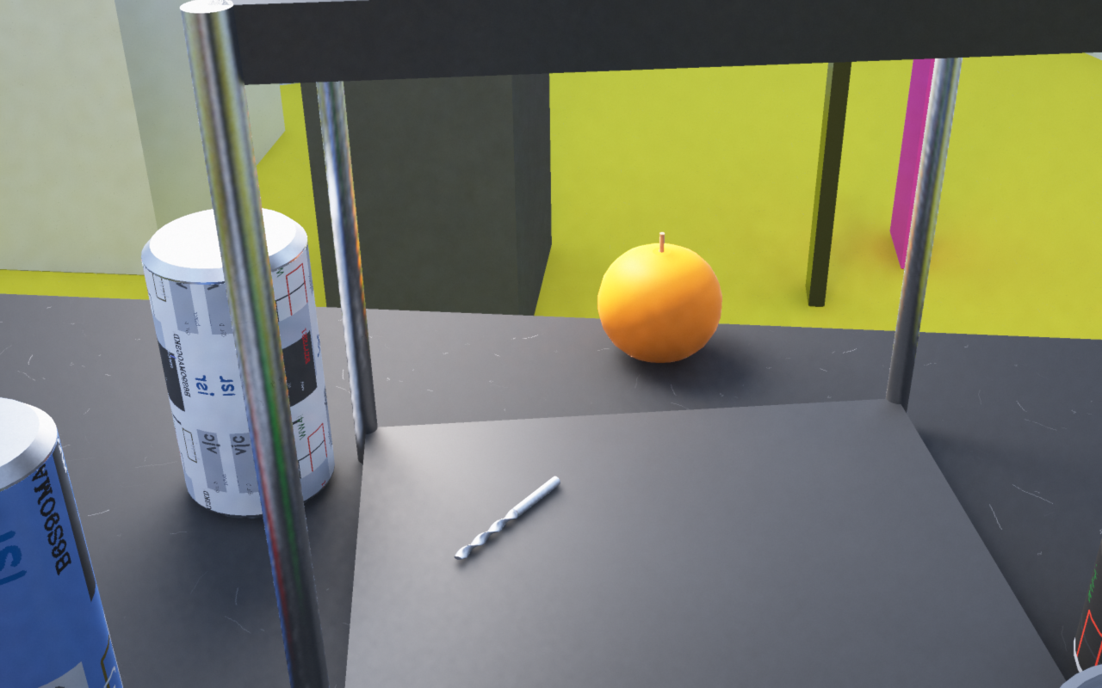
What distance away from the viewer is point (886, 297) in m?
2.557

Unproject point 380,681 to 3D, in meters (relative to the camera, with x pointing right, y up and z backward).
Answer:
(-0.059, -0.118, -0.436)

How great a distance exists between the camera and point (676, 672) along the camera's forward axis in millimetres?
437

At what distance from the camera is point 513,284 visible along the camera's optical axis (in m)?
2.226

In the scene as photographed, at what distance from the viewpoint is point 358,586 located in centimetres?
47.8

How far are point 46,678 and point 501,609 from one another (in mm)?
161

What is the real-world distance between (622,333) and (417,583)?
19.7 centimetres

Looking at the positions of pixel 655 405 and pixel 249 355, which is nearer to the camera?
pixel 249 355

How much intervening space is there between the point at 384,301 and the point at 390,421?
66.35 inches

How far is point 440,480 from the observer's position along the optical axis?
53.7 cm

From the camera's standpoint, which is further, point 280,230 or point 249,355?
point 280,230

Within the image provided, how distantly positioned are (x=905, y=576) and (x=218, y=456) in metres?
0.282

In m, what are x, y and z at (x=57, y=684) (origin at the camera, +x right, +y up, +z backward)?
(-0.152, -0.105, -0.384)

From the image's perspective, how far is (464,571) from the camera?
1.592 ft

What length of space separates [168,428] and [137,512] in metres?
0.066

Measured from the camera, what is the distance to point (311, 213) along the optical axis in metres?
2.956

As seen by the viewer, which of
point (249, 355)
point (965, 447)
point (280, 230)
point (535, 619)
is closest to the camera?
point (249, 355)

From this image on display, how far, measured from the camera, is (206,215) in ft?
1.719

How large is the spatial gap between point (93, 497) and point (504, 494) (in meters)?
0.187

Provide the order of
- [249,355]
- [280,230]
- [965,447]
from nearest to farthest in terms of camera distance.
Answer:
[249,355], [280,230], [965,447]

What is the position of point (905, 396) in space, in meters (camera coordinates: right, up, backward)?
(0.166, -0.025, -0.582)

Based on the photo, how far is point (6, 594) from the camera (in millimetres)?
361
